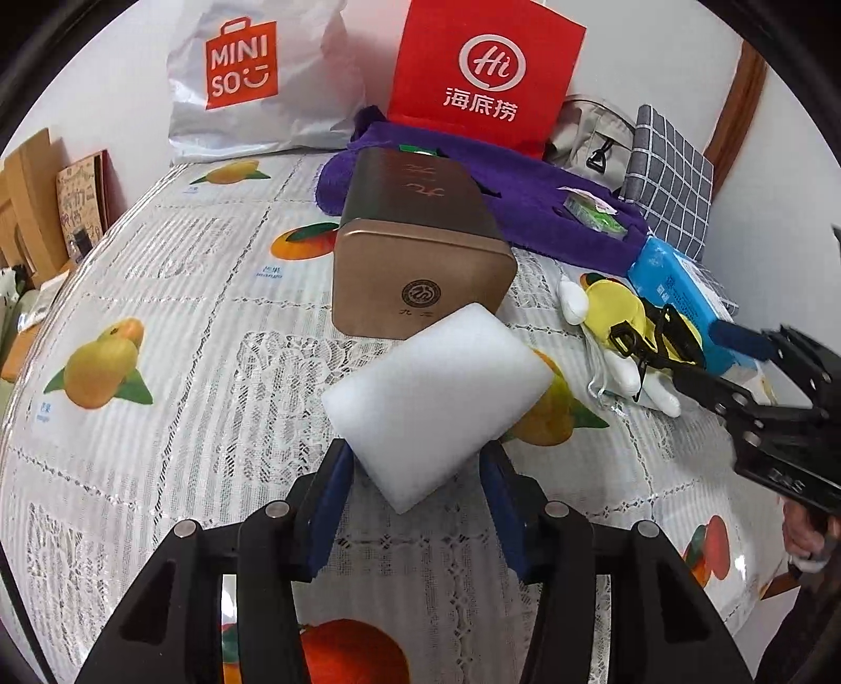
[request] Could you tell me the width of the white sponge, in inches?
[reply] Approximately 1.9 inches.
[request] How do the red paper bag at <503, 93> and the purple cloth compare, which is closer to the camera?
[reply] The purple cloth sits closer.
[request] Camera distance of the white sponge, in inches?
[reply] Depth: 4.4 inches.
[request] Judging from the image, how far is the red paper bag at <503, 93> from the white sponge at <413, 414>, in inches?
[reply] Roughly 16.6 inches in a straight line.
